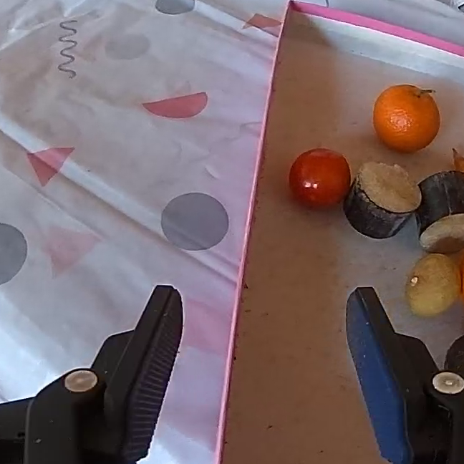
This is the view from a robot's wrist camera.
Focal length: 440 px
[request] Counting pixel columns from the left edge, does the small yellowish fruit at <434, 275> come before the middle column?
A. yes B. no
[reply] B. no
[request] To bring the red tomato at <320, 177> horizontally closer to the small yellowish fruit at <434, 275>, is moving it rightward in the image the wrong way?
A. no B. yes
[reply] A. no
